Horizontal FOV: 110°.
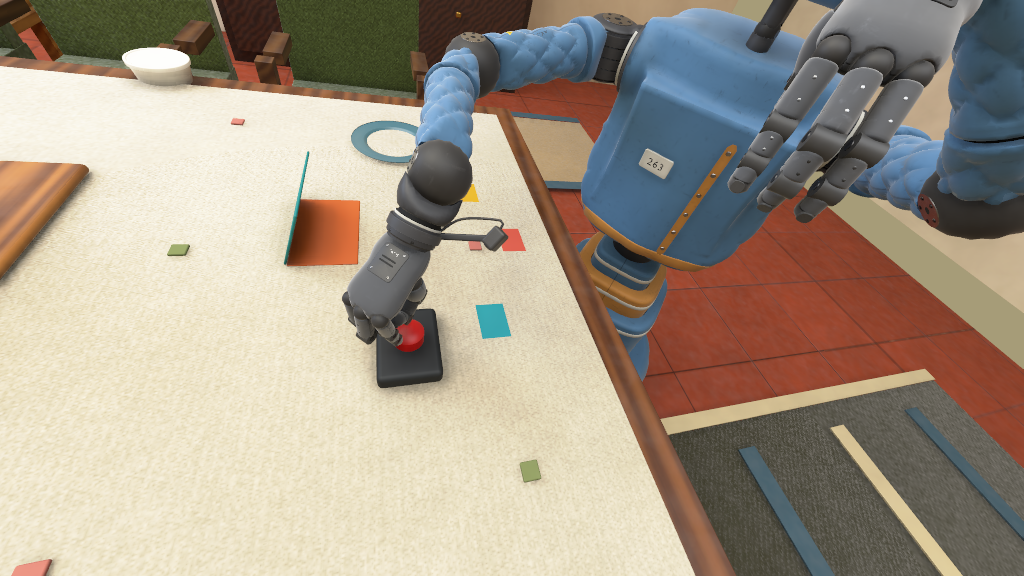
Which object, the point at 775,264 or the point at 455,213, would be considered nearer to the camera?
the point at 455,213

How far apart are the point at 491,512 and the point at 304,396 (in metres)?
0.280

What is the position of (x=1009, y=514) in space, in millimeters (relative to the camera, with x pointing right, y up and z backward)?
(1939, -883, -1421)

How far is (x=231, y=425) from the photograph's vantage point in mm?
438

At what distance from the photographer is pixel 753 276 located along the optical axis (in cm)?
216.8

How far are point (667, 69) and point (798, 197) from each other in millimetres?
3159

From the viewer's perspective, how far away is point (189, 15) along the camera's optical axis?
1.341 meters

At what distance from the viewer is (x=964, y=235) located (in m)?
0.379

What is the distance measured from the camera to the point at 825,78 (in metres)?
0.227

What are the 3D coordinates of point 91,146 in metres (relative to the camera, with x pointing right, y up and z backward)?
(-0.800, 0.269, -0.693)

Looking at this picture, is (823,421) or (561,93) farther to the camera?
(561,93)

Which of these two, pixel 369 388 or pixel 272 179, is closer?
pixel 369 388

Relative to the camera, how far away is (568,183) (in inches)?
93.75

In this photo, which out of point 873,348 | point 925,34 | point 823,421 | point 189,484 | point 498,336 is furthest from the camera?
point 873,348

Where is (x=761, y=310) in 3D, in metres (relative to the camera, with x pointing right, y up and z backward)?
(1.354, -0.122, -1.979)

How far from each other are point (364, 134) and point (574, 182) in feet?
5.643

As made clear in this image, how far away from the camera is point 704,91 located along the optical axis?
2.131 ft

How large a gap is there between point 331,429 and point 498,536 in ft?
0.788

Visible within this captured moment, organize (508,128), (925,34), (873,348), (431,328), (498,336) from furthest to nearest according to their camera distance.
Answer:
(873,348), (508,128), (498,336), (431,328), (925,34)

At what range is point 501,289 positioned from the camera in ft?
2.189

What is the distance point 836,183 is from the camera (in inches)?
9.19

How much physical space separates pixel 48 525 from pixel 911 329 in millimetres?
3320

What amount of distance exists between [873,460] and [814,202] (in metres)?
1.908
